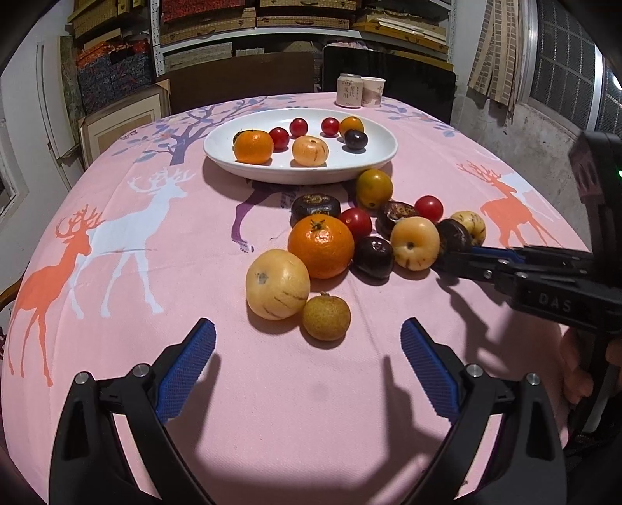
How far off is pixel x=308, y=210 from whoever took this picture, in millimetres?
196 millimetres
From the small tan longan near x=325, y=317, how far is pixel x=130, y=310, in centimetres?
14.5 centimetres
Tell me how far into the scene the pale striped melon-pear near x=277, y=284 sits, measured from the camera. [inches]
5.1 inches
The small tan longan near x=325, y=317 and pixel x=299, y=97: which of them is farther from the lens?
pixel x=299, y=97
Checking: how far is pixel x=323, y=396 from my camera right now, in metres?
0.116 metres
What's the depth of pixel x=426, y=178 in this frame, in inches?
11.1 inches
